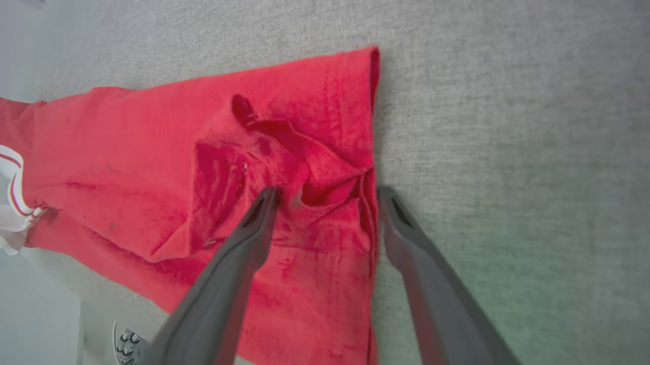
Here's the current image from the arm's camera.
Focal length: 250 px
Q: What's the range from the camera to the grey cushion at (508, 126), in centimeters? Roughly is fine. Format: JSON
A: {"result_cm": 8}
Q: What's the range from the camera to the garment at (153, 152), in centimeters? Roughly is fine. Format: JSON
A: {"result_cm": 14}
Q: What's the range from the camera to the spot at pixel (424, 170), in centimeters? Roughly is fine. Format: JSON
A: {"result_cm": 9}
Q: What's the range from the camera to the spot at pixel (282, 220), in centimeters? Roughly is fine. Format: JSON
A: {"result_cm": 11}
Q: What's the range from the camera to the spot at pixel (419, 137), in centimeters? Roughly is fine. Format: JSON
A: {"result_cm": 9}
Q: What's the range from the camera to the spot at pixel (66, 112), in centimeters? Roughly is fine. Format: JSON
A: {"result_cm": 20}
